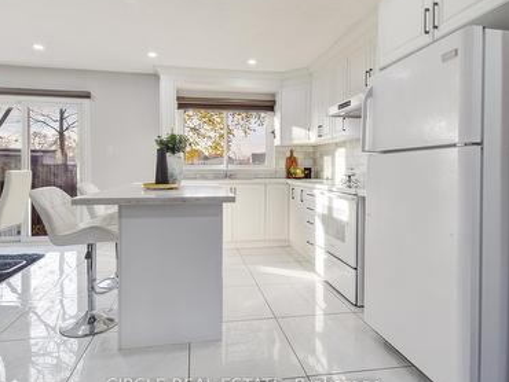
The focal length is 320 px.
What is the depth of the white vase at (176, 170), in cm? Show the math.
Edge pixels: (176, 153), (177, 184)
Actual size ≈ 24.5 cm
Size in pixels = √((177 − 176)² + (184 − 153)²) = 31 px
Depth = focal length × actual size / size in pixels = 320 × 24.5 / 31 = 252.9 cm
